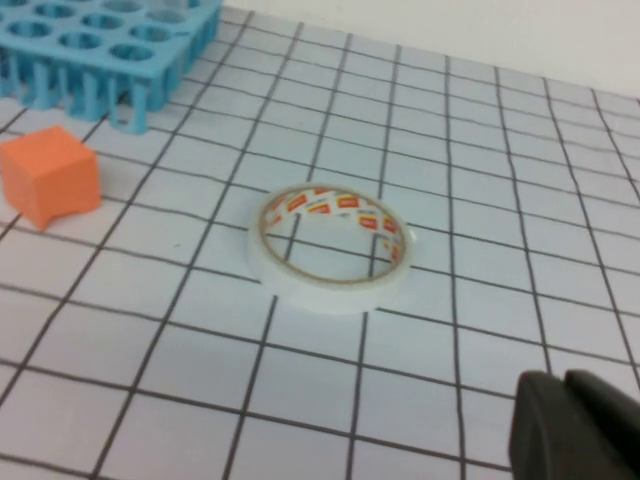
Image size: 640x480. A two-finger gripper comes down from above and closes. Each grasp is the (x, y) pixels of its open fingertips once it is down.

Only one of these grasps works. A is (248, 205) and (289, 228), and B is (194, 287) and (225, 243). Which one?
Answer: A

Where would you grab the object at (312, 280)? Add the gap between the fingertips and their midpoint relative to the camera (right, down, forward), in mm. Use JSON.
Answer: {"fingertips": [[232, 223], [288, 238]], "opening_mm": 33, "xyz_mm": [-29, -9, 340]}

